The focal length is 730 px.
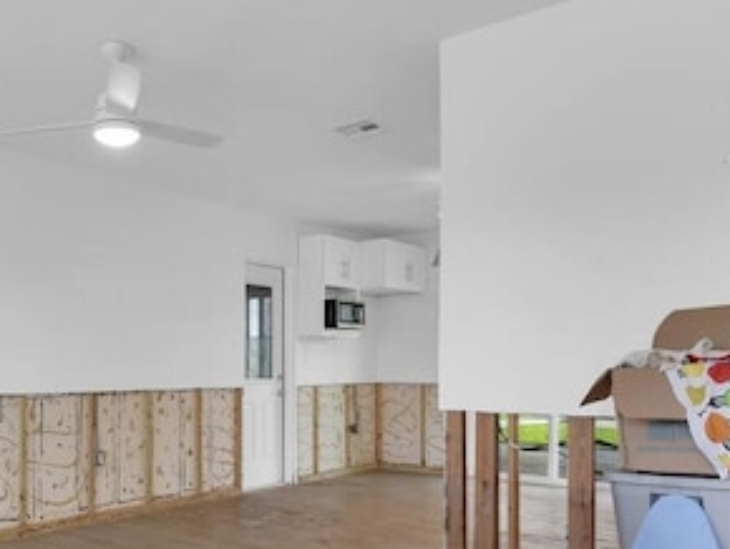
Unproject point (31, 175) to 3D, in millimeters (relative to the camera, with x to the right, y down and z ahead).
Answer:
(-2628, -796, 5423)

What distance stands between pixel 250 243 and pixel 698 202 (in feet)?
16.4

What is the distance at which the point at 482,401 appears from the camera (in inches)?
144

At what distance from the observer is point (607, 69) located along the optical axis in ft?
11.8

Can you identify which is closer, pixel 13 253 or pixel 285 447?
pixel 13 253

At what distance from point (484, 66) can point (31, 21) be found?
2.20 metres

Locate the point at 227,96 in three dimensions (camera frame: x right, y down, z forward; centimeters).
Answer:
(-88, -109, 459)

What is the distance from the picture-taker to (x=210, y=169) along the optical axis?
613 cm

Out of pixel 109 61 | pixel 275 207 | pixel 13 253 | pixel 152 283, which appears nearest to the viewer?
pixel 109 61

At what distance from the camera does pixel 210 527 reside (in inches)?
217

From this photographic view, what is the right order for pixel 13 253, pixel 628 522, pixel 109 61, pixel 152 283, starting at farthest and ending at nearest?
pixel 152 283
pixel 13 253
pixel 109 61
pixel 628 522

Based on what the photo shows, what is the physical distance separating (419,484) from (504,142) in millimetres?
5093

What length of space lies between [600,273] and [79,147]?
12.3 ft

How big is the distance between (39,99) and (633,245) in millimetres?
3402

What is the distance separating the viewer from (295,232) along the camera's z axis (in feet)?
27.2

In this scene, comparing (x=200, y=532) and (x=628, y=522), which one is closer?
(x=628, y=522)

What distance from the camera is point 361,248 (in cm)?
861

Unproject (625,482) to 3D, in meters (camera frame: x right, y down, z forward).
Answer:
(0.83, 0.70, 2.59)

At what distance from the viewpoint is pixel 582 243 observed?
355 centimetres

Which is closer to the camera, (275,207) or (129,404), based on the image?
(129,404)

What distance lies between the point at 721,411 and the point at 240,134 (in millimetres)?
3735

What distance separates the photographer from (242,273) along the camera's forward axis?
7.53 metres

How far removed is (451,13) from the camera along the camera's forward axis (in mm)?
3728
